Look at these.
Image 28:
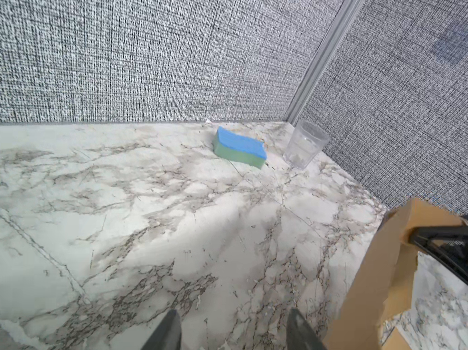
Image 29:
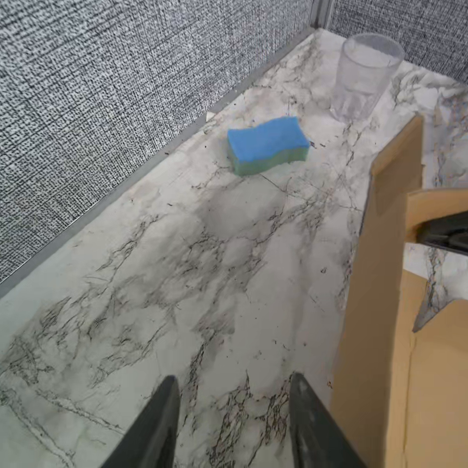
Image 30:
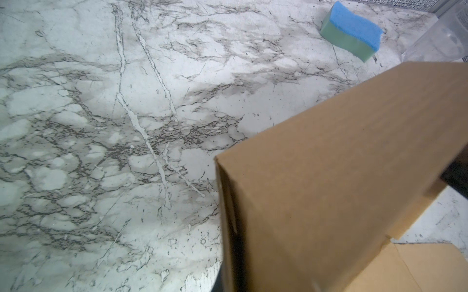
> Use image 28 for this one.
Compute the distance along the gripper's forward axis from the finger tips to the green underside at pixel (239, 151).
15.6 in.
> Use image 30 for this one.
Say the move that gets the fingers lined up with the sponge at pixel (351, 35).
Right: 8.3 in, up: 5.1 in.
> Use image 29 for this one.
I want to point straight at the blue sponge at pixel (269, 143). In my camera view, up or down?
Up.
